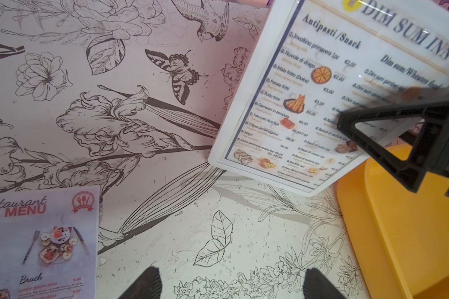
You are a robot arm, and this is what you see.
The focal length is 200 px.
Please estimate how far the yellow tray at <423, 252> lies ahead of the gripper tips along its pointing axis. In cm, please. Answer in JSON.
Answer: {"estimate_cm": 18.1}
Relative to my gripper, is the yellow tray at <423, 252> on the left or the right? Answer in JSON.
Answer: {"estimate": "right"}
